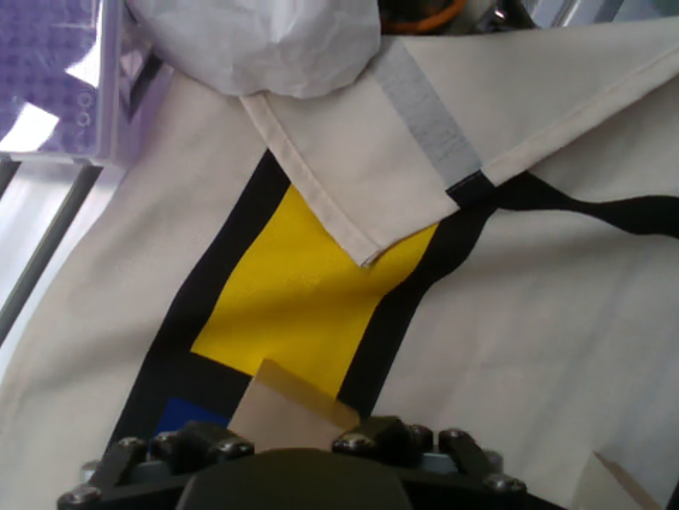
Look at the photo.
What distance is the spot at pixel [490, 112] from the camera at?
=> Approx. 0.372 meters
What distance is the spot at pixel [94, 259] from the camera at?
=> Approx. 0.388 meters
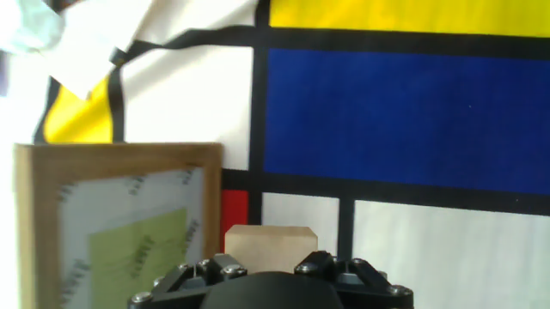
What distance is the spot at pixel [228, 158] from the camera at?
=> Approx. 0.505 meters
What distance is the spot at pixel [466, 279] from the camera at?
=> Approx. 0.480 meters
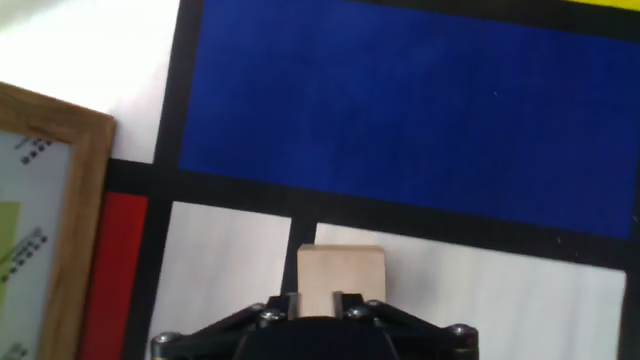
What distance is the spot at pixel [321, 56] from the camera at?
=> Approx. 0.374 meters
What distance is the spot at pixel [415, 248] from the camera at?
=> Approx. 0.360 meters
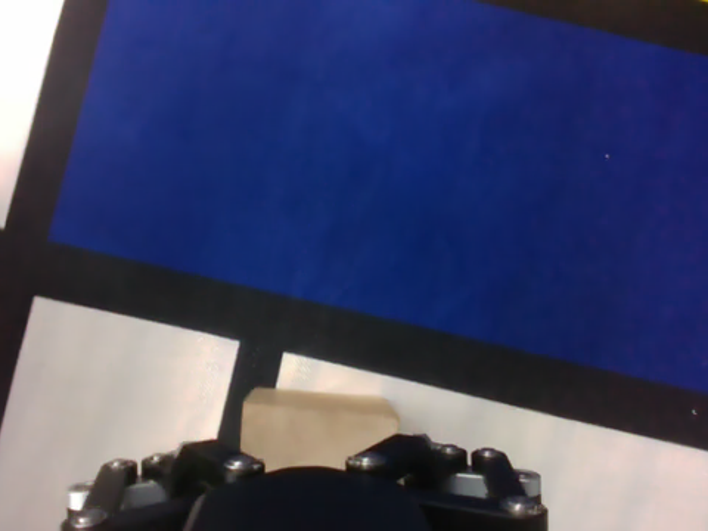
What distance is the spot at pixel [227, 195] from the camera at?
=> Approx. 0.312 meters
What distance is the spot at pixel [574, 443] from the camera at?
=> Approx. 0.314 meters
